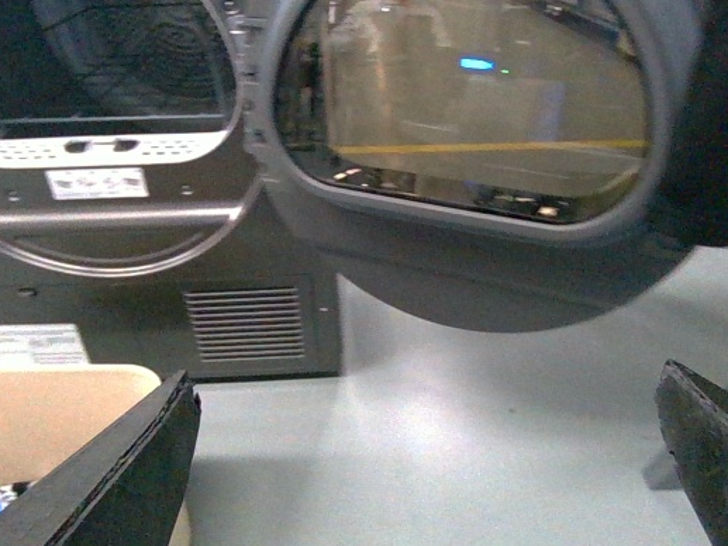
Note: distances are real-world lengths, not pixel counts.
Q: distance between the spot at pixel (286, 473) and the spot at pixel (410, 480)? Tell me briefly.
Approximately 6.6 inches.

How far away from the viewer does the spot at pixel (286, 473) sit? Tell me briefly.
Maybe 30.5 inches.

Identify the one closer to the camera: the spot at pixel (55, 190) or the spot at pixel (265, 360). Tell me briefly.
The spot at pixel (55, 190), it seems.

